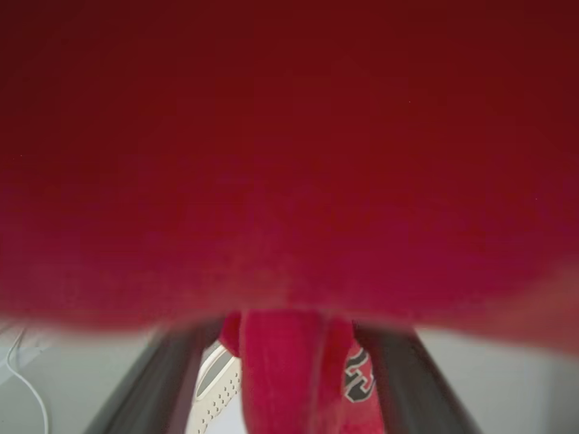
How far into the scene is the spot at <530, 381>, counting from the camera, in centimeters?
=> The depth is 46.0cm.
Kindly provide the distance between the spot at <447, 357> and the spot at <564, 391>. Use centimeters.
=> About 18.2cm apart.
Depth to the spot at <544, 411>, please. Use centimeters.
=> Roughly 41.8cm from the viewpoint.
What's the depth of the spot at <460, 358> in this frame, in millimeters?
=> Around 515mm.
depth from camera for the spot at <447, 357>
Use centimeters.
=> Looks like 51.6cm.
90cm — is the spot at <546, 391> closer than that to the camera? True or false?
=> true
